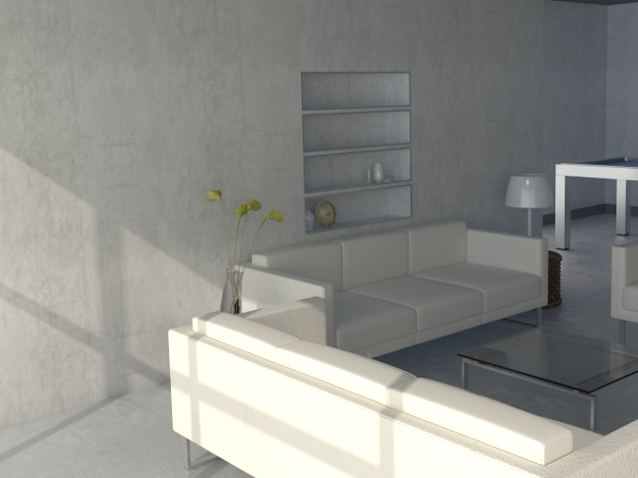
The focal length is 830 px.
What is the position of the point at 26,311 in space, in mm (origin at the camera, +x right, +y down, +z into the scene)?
(-1409, 347, 4045)

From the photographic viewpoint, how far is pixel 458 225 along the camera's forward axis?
564cm

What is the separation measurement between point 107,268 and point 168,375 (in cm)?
72

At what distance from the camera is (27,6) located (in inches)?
152

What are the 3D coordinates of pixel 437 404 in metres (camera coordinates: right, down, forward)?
(0.34, 0.47, 2.41)

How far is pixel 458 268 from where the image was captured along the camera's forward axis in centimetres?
549

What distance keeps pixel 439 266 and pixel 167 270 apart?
6.32 feet

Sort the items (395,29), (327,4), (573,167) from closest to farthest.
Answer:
(327,4), (395,29), (573,167)

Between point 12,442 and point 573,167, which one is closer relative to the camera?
point 12,442

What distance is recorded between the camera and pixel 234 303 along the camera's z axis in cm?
424

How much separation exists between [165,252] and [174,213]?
0.70ft

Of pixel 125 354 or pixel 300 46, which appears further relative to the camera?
pixel 300 46

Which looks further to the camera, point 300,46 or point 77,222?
point 300,46

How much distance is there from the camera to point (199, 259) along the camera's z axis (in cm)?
464

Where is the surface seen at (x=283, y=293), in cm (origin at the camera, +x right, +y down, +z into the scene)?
(-19, 29, 440)

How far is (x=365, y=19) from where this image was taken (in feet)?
17.1

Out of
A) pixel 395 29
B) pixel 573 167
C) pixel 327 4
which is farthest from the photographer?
pixel 573 167

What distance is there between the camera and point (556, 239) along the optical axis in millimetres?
7987

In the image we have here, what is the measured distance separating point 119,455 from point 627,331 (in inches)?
129

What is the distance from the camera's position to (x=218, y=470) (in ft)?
11.5

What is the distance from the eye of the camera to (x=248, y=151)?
4.76 metres

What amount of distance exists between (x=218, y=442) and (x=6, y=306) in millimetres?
1391

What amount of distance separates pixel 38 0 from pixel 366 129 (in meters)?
2.42
